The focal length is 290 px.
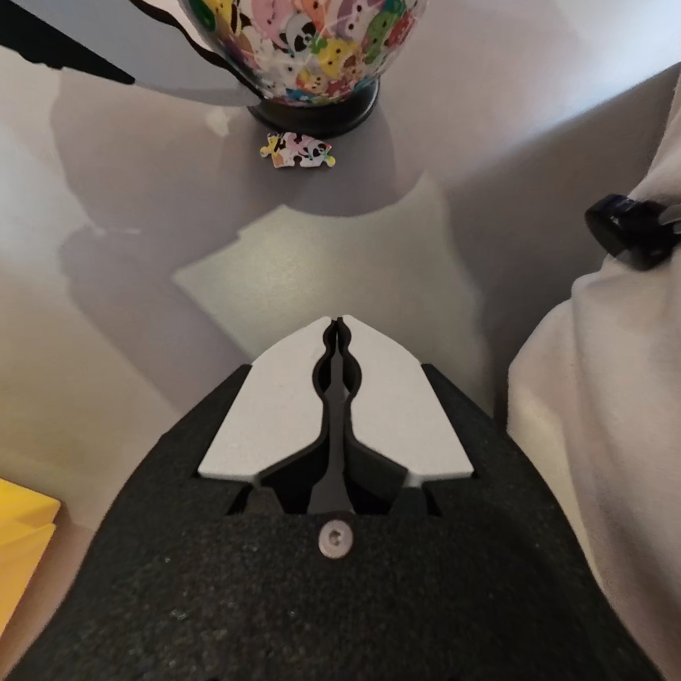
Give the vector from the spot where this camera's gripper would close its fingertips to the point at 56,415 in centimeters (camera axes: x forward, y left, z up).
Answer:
(0.1, 14.3, -4.7)

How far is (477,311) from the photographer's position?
0.16 m

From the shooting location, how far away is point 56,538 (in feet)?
0.44

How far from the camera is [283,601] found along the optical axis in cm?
4.2

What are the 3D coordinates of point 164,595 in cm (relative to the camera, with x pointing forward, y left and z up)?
(4.3, 2.6, -3.8)

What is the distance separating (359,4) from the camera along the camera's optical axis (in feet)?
0.33

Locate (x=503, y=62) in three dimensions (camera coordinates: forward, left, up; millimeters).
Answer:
(196, -112, 190)

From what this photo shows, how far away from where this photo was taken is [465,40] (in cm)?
19.8

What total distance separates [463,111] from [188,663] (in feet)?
0.86

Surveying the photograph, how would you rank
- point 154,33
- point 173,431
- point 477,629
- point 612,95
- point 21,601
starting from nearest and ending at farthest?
point 477,629
point 173,431
point 154,33
point 21,601
point 612,95

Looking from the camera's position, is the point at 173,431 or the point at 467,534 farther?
the point at 173,431

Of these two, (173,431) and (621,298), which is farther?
(621,298)

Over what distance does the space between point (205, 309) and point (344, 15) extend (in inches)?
5.39

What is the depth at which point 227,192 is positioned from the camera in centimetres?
17.1

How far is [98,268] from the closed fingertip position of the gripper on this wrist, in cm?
13.8

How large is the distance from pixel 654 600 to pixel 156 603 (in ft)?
0.40

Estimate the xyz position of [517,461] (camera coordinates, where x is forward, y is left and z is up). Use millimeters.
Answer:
(66, -41, -28)

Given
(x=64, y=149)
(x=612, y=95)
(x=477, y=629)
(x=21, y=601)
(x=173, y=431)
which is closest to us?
(x=477, y=629)

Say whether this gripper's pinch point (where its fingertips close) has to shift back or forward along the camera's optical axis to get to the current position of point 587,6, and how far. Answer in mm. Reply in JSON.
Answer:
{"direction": "forward", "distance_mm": 64}

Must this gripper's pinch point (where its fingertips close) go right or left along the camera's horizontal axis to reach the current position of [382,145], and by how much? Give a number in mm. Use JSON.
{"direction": "right", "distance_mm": 28}

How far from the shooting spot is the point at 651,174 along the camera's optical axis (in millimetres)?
109

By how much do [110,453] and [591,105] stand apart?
358mm

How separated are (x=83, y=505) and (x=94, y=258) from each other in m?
0.13

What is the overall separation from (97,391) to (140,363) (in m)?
0.03

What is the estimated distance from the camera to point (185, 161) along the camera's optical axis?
17.3 cm

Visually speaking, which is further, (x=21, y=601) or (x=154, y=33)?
(x=21, y=601)

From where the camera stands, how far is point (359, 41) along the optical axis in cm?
11.4
